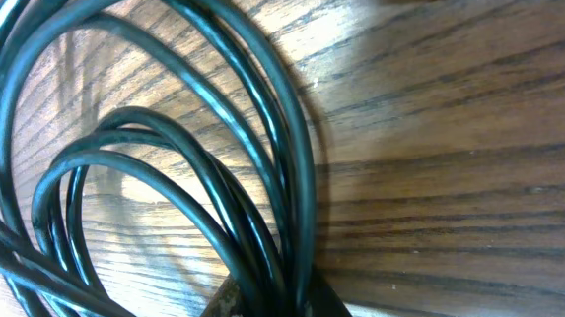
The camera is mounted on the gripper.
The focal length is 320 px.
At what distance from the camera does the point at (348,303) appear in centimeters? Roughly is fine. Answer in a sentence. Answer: Seen from the camera, the point at (348,303) lies at a depth of 9 centimeters.
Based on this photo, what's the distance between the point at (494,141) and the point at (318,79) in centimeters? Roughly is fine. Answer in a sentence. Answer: A straight line from the point at (494,141) to the point at (318,79) would be 4 centimeters long.
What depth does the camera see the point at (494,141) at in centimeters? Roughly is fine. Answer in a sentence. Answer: Measured from the camera, the point at (494,141) is 6 centimeters away.
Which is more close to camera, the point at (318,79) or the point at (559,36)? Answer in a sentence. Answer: Weighing the point at (318,79) against the point at (559,36) for camera distance, the nearer is the point at (559,36).
